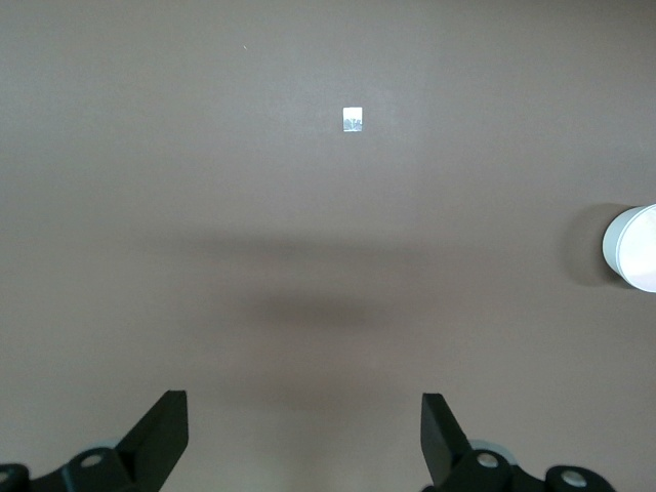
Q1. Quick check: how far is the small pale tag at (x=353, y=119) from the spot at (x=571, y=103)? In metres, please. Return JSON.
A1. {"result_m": 0.287}

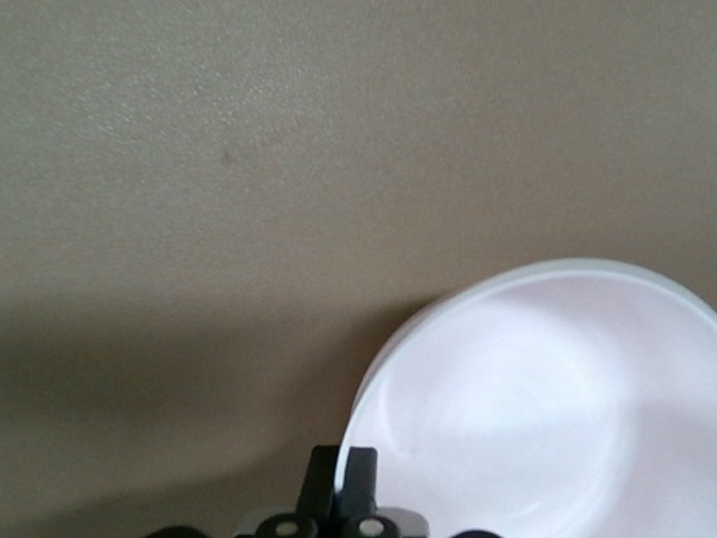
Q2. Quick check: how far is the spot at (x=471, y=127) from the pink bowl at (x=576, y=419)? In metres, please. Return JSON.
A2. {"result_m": 0.101}

